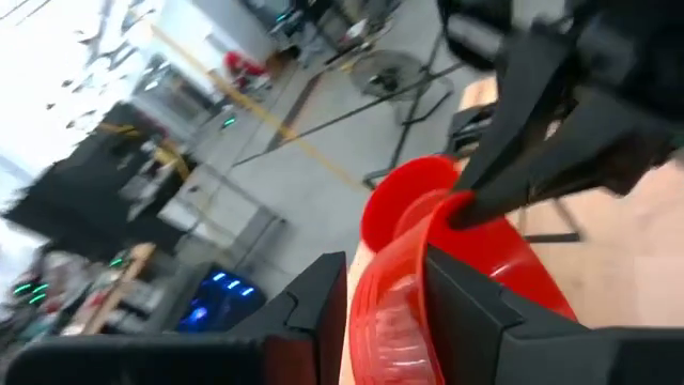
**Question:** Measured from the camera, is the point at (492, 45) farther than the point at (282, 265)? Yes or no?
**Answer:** no

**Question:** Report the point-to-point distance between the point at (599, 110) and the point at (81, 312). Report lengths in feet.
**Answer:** 9.9

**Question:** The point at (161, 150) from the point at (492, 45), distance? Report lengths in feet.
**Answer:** 8.5

